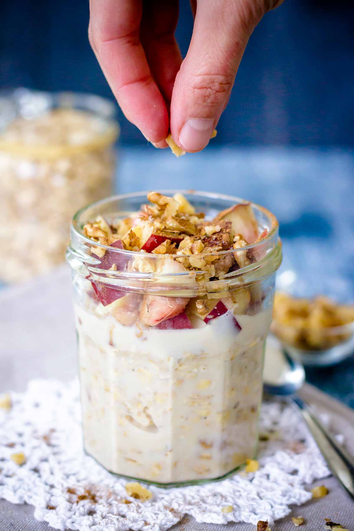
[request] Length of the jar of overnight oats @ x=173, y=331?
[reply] 0.116 meters
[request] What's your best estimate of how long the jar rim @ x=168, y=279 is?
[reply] 0.082 meters
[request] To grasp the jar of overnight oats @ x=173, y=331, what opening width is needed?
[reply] 0.075 meters
